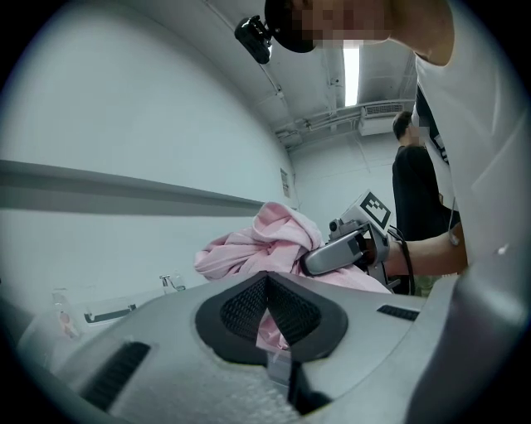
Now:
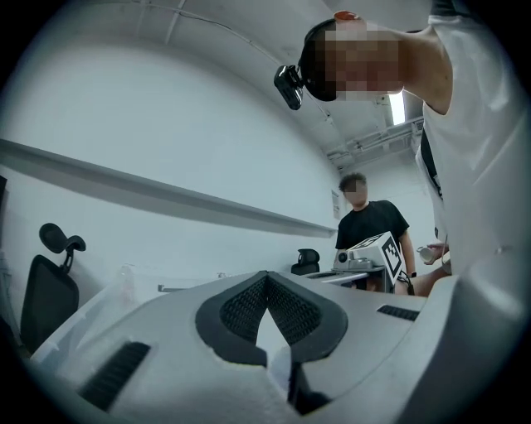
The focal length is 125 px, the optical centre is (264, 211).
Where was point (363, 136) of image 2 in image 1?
[313, 115]
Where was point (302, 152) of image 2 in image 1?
[249, 127]
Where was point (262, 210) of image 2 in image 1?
[204, 192]
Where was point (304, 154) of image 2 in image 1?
[251, 129]
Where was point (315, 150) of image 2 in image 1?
[263, 126]
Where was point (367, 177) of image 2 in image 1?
[314, 156]
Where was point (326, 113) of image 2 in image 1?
[277, 87]
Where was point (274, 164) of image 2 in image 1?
[216, 137]
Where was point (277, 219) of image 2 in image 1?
[224, 202]
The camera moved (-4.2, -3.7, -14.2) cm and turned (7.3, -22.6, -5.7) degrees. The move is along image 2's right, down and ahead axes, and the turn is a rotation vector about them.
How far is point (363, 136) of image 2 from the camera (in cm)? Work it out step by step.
Same point in image 1: (313, 115)
Lens distortion: too large to triangulate
Estimated depth ≈ 157.9 cm
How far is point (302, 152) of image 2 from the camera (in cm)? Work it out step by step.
Same point in image 1: (249, 127)
Lens distortion: too large to triangulate
Estimated depth ≈ 156.4 cm
